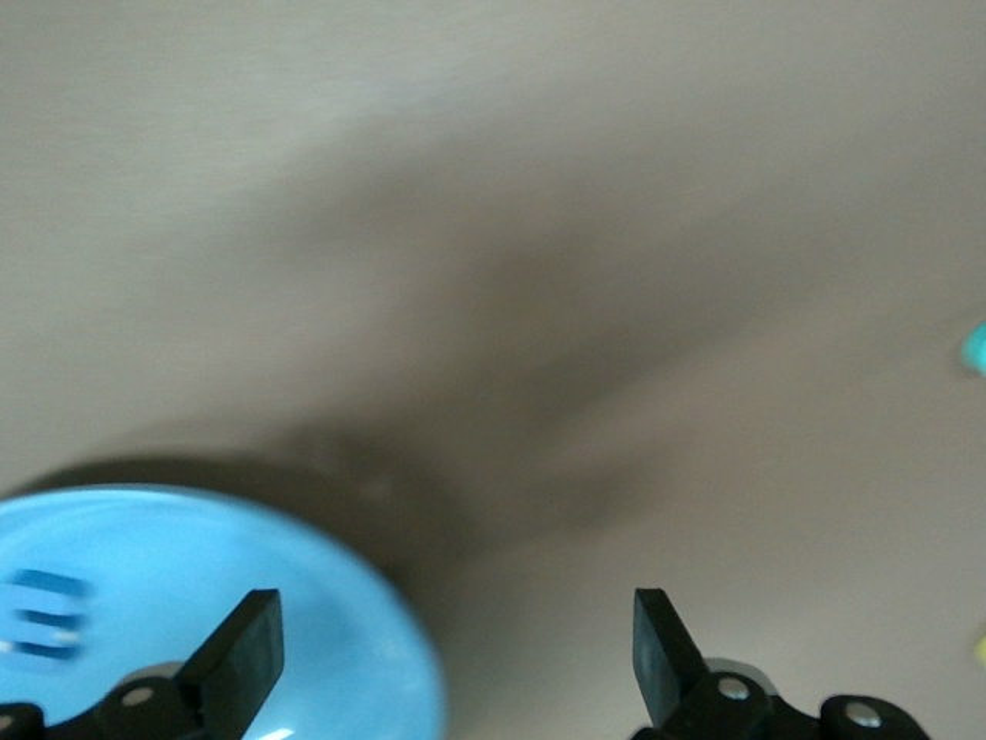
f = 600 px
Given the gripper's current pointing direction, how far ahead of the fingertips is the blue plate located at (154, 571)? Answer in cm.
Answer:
roughly 4.3 centimetres
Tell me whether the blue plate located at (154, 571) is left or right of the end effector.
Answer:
left
